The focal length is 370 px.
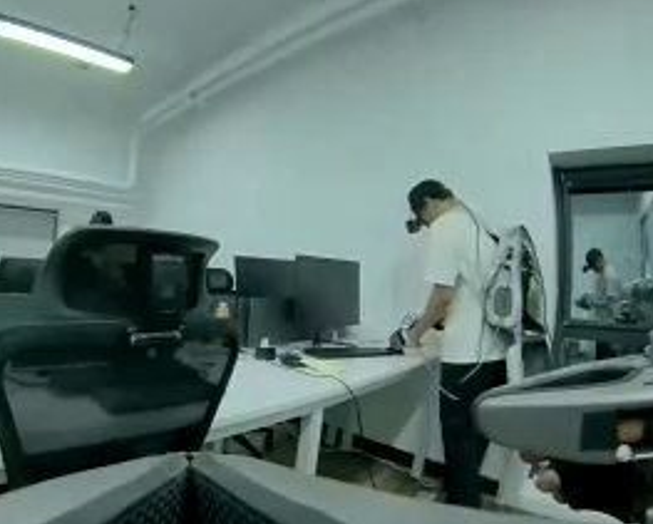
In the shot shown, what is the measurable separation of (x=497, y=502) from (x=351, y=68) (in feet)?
9.488

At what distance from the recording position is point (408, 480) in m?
2.081

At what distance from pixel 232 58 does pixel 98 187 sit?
206.9 cm

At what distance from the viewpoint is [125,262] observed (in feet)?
1.713

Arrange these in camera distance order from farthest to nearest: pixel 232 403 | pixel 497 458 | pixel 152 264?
pixel 497 458
pixel 232 403
pixel 152 264

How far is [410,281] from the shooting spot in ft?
7.743

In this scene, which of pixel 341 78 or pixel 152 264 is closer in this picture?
pixel 152 264

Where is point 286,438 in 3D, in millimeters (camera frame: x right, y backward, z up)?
(-221, -2497, -1225)

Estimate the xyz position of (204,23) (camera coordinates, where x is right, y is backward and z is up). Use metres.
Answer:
(-0.973, -3.027, 2.233)

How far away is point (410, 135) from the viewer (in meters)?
2.427

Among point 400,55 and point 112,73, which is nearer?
point 400,55

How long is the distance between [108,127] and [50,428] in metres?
4.199

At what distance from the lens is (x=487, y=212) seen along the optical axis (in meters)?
2.167

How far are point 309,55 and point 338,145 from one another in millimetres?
875

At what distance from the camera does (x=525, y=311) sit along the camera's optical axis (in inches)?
61.69

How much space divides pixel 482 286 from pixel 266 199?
1.894m

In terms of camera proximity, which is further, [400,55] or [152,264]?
[400,55]

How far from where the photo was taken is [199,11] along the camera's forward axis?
2.857 metres

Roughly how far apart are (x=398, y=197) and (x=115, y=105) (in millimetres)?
3390

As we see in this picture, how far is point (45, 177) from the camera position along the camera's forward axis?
308.7 centimetres

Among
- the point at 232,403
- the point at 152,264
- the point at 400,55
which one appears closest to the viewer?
the point at 152,264

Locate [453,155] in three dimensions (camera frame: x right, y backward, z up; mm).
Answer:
(763, -2288, 618)

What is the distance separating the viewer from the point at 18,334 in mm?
392
